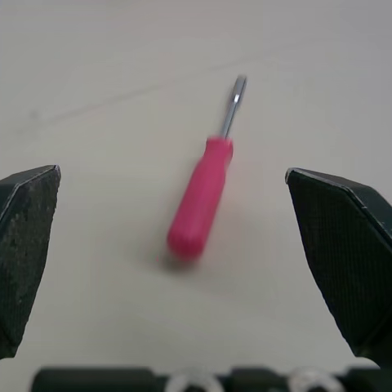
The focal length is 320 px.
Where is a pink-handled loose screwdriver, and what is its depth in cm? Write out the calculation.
Position in the image: (202, 194)
Endpoints: (196, 164), (226, 173)
Size in pixels = √((226 − 196)² + (173 − 164)²) = 31 px
True size ≈ 1.9 cm
Distance from the camera = focal length × true size / size in pixels = 320 × 1.9 / 31 = 19.6 cm
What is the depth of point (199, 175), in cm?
18.8
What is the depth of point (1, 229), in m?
0.061
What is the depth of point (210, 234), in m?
0.182
